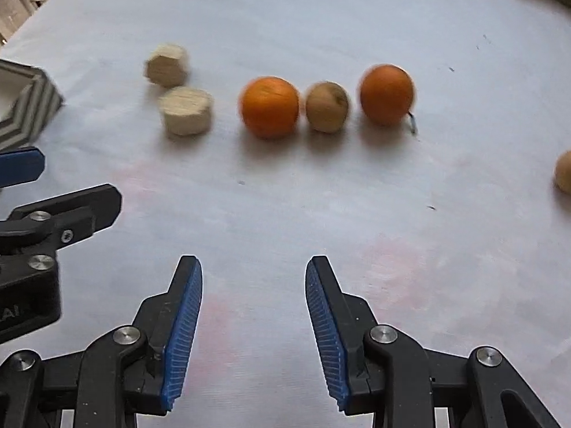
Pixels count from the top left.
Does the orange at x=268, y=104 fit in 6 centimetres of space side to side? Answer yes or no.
yes
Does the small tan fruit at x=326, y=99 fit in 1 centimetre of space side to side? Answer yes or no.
no
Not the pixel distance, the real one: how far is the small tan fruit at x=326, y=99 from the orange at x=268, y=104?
~2.9 centimetres
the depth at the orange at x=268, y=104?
~17.8 centimetres
